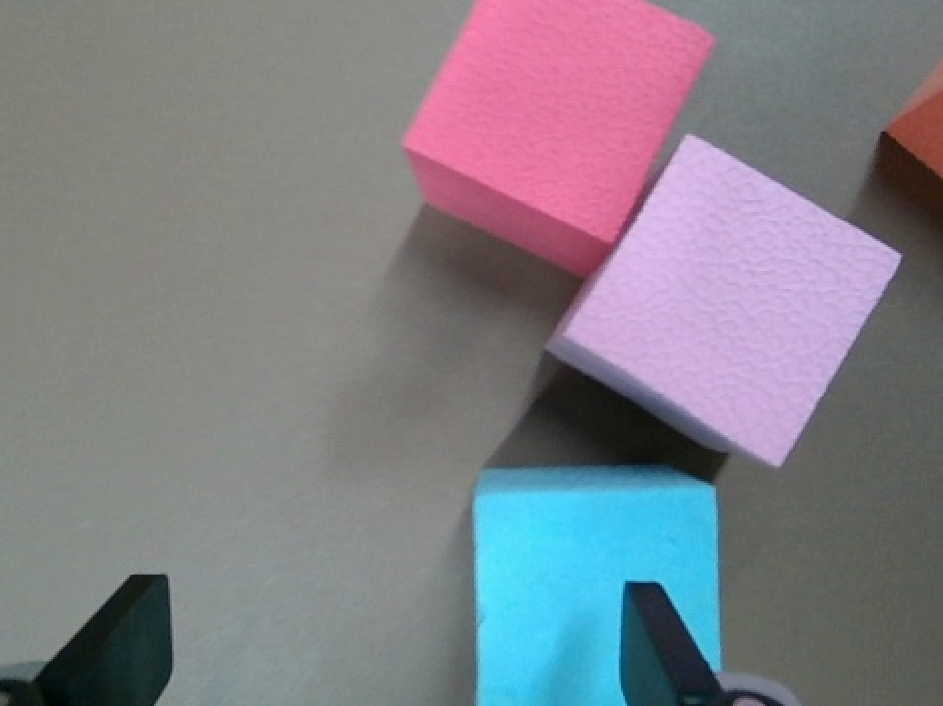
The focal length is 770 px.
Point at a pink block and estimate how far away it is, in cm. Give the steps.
Pixel: (538, 133)
Endpoints: (447, 57), (652, 159)
Apparent size = sqrt((652 - 447)^2 + (159 - 57)^2) = 229 px
Real size ≈ 5.8 cm
Distance from the camera = focal length * real size / apparent size = 770 * 5.8 / 229 = 19.5 cm
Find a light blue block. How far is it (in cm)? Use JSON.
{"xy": [564, 534], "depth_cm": 18.8}
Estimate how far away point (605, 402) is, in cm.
24.7
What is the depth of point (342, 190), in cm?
25.8
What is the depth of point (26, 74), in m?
0.268
